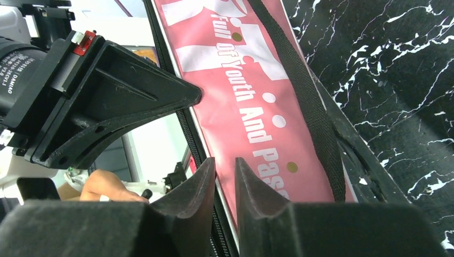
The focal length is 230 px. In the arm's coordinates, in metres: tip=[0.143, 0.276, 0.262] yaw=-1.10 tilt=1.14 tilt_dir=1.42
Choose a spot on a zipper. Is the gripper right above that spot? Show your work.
Zipper: at (186, 121)
Where the gripper would land: (308, 142)
Offset right in the picture ≈ -0.055 m
Offset up in the picture ≈ 0.015 m
Picture right, in the arm's axes = (cos(yaw), sin(yaw)) = (cos(-1.10), sin(-1.10)) = (0.454, -0.891)
Picture up, in the arm's axes = (-sin(yaw), cos(yaw)) = (0.891, 0.454)
Move = offset right × picture right + offset up × picture up = -0.055 × (0.454, -0.891) + 0.015 × (0.891, 0.454) = (-0.012, 0.056) m
Target = tip + move = (0.143, 0.276) + (-0.012, 0.056) = (0.131, 0.332) m
Length of the move = √((-0.012)² + 0.056²) = 0.057 m
Lined up (within 0.02 m)? 0.057 ≥ 0.02, so no
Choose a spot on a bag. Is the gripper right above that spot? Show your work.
Bag: at (237, 55)
Where the gripper would land: (308, 142)
Offset right in the picture ≈ -0.073 m
Offset up in the picture ≈ 0.066 m
Picture right, in the arm's axes = (cos(yaw), sin(yaw)) = (cos(-1.10), sin(-1.10)) = (0.454, -0.891)
Picture up, in the arm's axes = (-sin(yaw), cos(yaw)) = (0.891, 0.454)
Move = offset right × picture right + offset up × picture up = -0.073 × (0.454, -0.891) + 0.066 × (0.891, 0.454) = (0.026, 0.095) m
Target = tip + move = (0.143, 0.276) + (0.026, 0.095) = (0.169, 0.371) m
Length of the move = √(0.026² + 0.095²) = 0.098 m
Lined up (within 0.02 m)? 0.098 ≥ 0.02, so no
